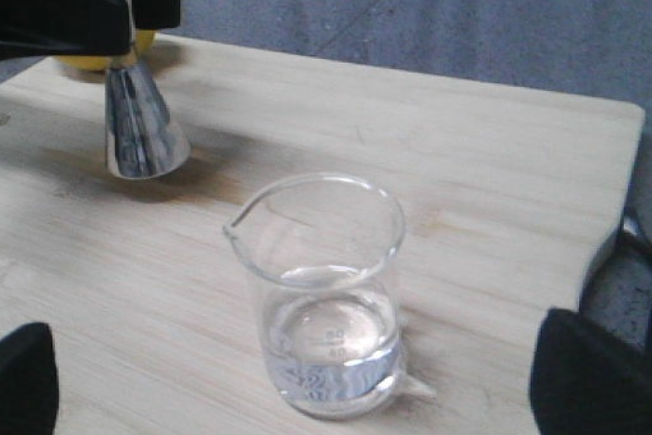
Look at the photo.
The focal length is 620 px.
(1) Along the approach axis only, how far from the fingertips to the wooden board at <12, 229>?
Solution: 0.157 m
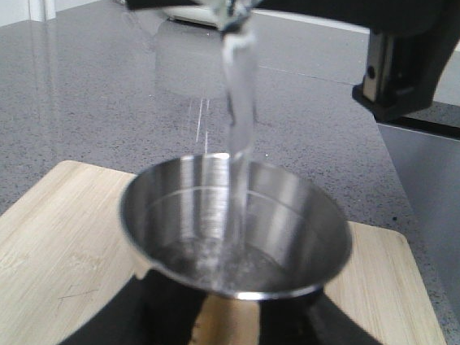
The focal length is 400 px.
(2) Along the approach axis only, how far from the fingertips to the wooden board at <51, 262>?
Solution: 0.105 m
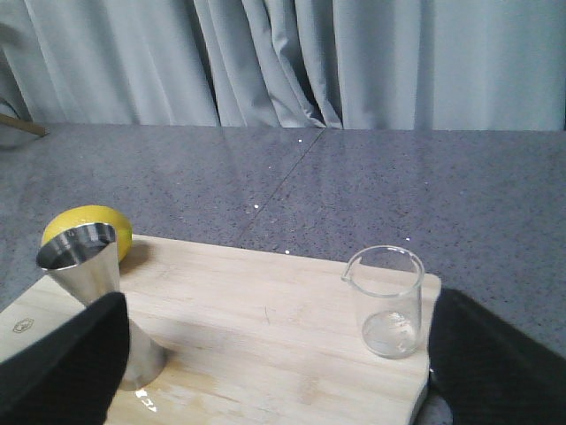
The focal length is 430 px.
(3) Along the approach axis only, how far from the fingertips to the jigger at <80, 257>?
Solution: 0.142 m
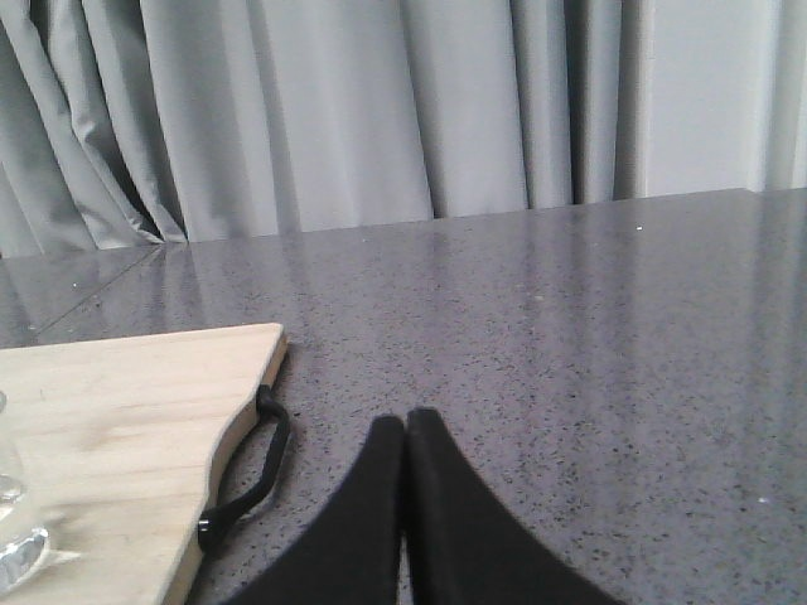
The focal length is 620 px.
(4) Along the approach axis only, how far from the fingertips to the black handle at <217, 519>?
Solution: 0.096 m
